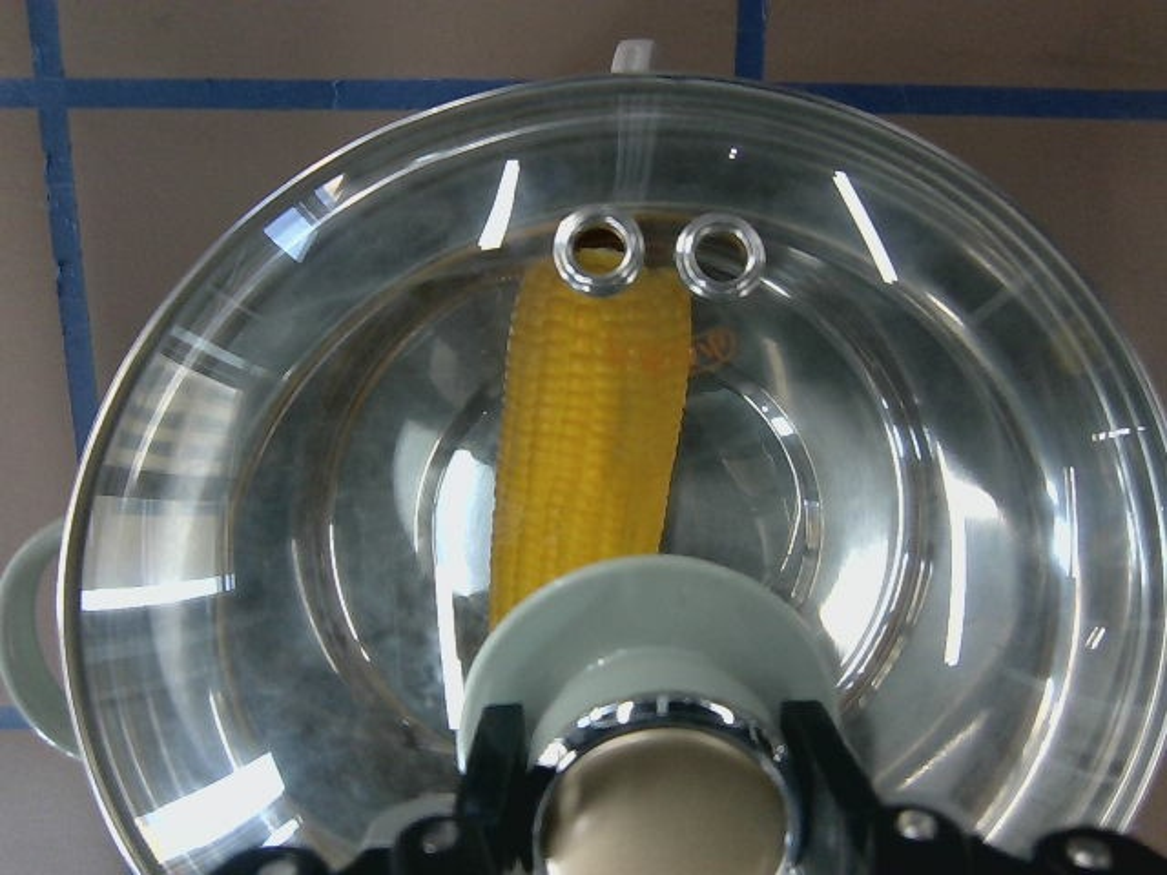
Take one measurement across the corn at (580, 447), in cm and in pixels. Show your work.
Physical span ≈ 4.9 cm
Edge pixels: (500, 441), (677, 456)
Span in the image = √((677 - 500)² + (456 - 441)²) = 178 px
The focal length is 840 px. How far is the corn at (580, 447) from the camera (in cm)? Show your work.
Distance = focal length × physical span / span in the image = 840 × 4.9 / 178 = 23.1 cm
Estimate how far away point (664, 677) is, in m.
0.136
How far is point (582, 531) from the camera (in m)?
0.227
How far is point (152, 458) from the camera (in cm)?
17.2
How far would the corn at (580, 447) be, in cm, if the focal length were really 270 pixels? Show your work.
Distance = focal length × physical span / span in the image = 270 × 4.9 / 178 = 7.4 cm
